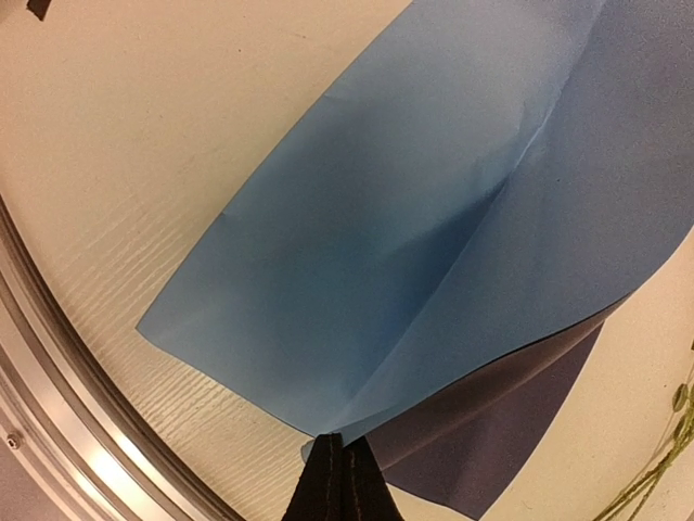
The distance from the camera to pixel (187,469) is 18.6 centimetres.
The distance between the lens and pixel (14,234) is 16.9 centimetres.
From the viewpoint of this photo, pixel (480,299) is 20.5 centimetres away.
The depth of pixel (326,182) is 20.1 centimetres.
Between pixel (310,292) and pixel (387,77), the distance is 13.7 centimetres.
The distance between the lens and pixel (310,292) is 19.9 centimetres.
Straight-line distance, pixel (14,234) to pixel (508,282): 30.1 centimetres.
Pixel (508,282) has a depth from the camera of 20.3 centimetres.
